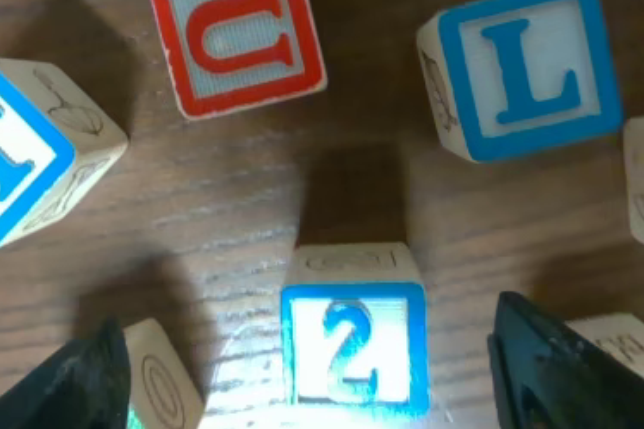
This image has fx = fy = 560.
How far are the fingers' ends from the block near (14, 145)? 2.8in
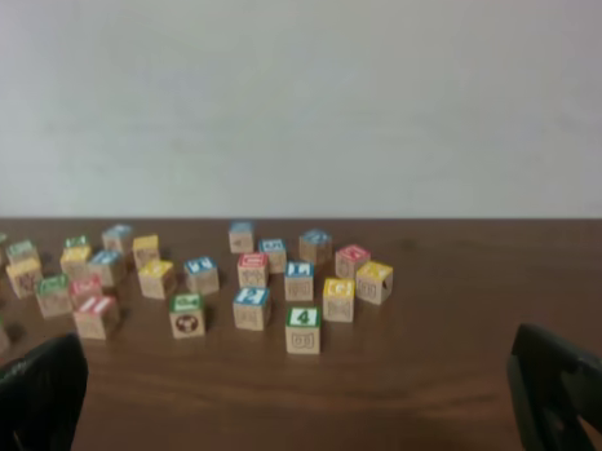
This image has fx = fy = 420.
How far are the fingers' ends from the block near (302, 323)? 11.2in
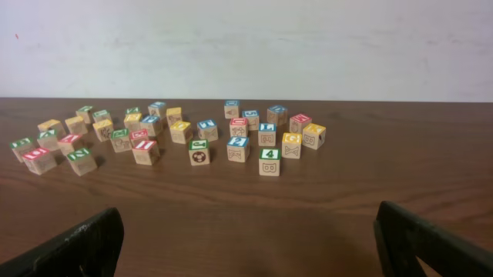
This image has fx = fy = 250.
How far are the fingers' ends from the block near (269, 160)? 10.6in
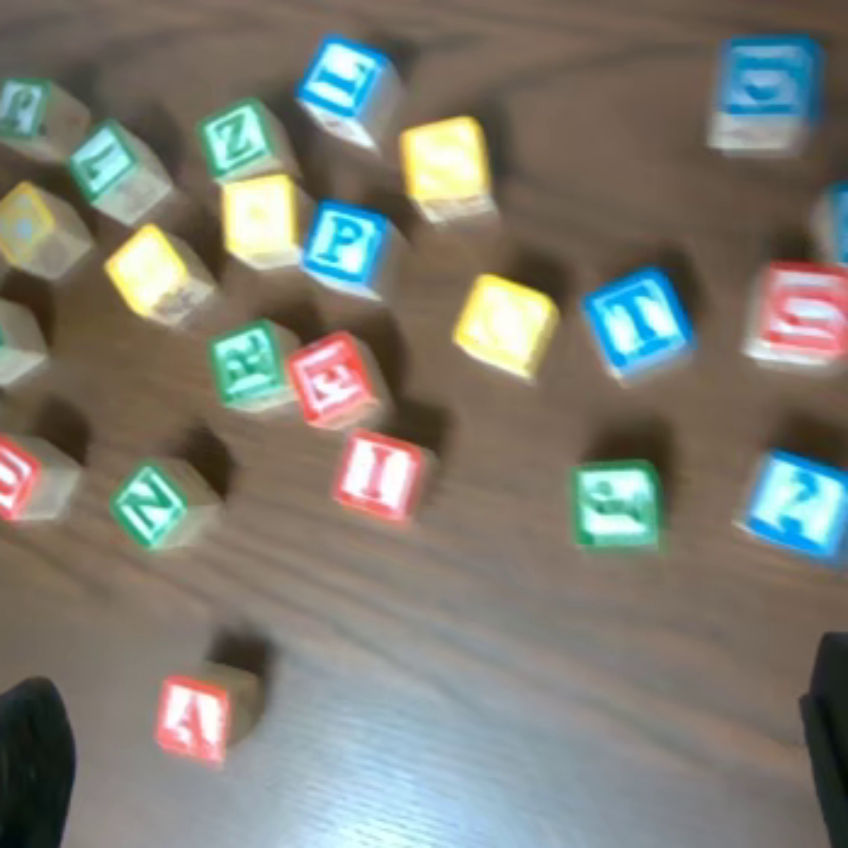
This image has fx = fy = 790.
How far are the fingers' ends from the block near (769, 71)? 11.2in
